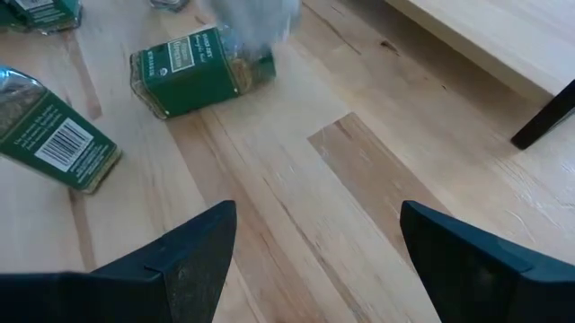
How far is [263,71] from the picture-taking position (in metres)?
0.24

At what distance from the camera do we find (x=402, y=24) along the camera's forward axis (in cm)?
27.3

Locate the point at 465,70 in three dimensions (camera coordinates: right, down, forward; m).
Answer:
(0.143, -0.077, 0.239)

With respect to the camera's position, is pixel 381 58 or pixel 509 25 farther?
pixel 381 58

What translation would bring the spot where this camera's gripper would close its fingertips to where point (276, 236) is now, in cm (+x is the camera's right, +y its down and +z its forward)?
(-2.1, 2.9, 8.0)

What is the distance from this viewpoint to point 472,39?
194 mm

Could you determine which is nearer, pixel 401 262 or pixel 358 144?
pixel 401 262

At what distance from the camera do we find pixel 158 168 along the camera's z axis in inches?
8.79

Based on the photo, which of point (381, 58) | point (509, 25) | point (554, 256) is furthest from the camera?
point (381, 58)

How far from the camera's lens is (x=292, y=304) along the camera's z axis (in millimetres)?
169

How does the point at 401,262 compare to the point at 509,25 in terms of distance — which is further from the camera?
the point at 509,25

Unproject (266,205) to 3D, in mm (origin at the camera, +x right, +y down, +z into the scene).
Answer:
(-18, 29, 200)

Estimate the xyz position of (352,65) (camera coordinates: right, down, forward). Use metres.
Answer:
(0.052, -0.085, 0.254)

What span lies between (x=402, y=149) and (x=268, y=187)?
101 millimetres

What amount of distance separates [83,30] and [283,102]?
0.26 m

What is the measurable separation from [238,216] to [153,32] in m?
0.23

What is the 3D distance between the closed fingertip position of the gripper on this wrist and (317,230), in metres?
0.08

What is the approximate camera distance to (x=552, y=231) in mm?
174

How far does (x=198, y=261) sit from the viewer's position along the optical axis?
74 mm

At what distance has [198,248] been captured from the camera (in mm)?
73

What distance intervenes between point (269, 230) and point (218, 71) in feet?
0.40

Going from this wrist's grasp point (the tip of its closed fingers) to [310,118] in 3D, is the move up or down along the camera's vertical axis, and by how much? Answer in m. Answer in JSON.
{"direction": "up", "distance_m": 0.054}

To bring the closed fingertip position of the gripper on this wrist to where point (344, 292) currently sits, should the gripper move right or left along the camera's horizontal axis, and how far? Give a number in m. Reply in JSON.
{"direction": "right", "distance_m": 0.020}

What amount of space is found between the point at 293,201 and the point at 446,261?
12.7 cm

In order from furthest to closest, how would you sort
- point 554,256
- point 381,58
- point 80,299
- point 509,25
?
point 381,58 → point 509,25 → point 554,256 → point 80,299

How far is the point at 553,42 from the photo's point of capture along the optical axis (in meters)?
0.18

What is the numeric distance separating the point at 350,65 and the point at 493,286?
0.22 meters
